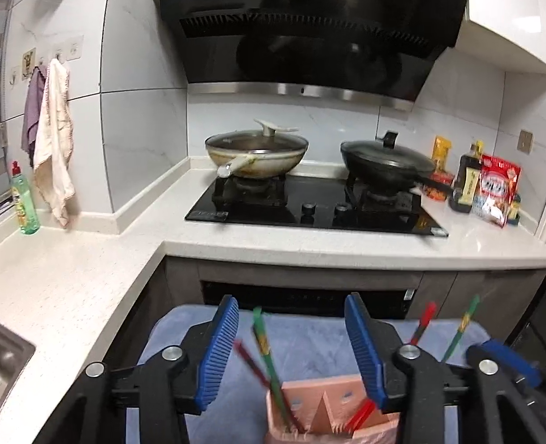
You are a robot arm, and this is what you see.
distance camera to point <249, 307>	0.72 m
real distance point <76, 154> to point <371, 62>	0.95 m
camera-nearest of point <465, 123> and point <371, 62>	point <371, 62>
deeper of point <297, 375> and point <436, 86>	point <436, 86>
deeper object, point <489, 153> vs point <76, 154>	point <489, 153>
